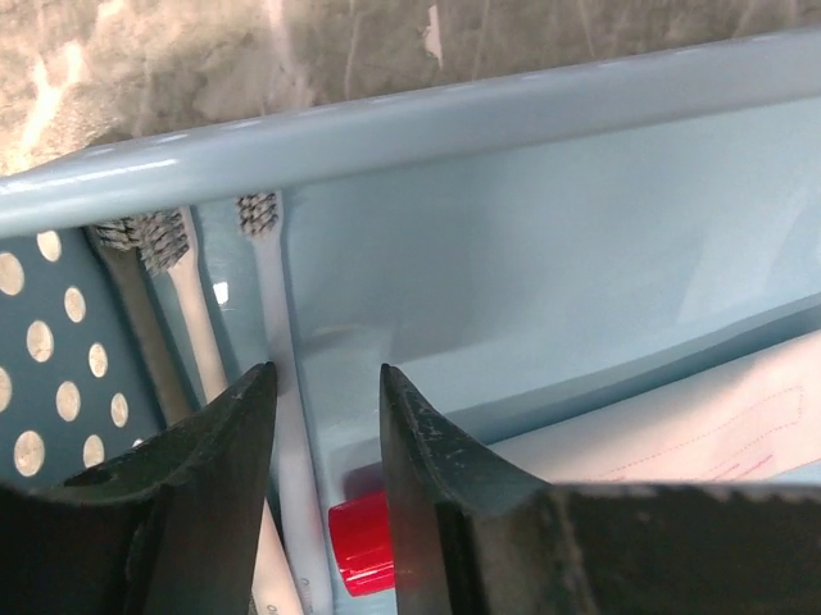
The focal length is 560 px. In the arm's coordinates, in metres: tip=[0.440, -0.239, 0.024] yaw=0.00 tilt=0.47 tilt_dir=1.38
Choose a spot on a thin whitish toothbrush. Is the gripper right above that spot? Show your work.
Thin whitish toothbrush: pixel (273, 295)
Spot straight below the gripper: (326, 362)
Offset right in the image ≈ -0.013 m
Offset up in the image ≈ 0.022 m
Image right, in the arm's axes = (cos(yaw), sin(yaw)) = (cos(0.00), sin(0.00)) = (1.000, 0.000)
Image up, in the arm's axes = (-sin(yaw), cos(yaw)) = (0.000, 1.000)
Move = offset right × image right + offset up × image up = -0.013 × (1.000, 0.000) + 0.022 × (0.000, 1.000) = (-0.013, 0.022) m
New position = tip + move = (0.440, -0.239) + (-0.013, 0.022) = (0.427, -0.217) m
Distance to move = √((-0.013)² + 0.022²) = 0.026 m
Lined up (within 0.02 m)? 0.026 ≥ 0.02, so no
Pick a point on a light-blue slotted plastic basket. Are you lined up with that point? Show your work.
Light-blue slotted plastic basket: pixel (347, 128)
Spot straight below the gripper: (326, 362)
Offset right in the image ≈ -0.001 m
Offset up in the image ≈ 0.071 m
Image right, in the arm's axes = (cos(yaw), sin(yaw)) = (cos(0.00), sin(0.00)) = (1.000, 0.000)
Image up, in the arm's axes = (-sin(yaw), cos(yaw)) = (0.000, 1.000)
Move = offset right × image right + offset up × image up = -0.001 × (1.000, 0.000) + 0.071 × (0.000, 1.000) = (-0.001, 0.071) m
New position = tip + move = (0.440, -0.239) + (-0.001, 0.071) = (0.439, -0.168) m
Distance to move = √((-0.001)² + 0.071²) = 0.071 m
Lined up (within 0.02 m)? 0.071 ≥ 0.02, so no
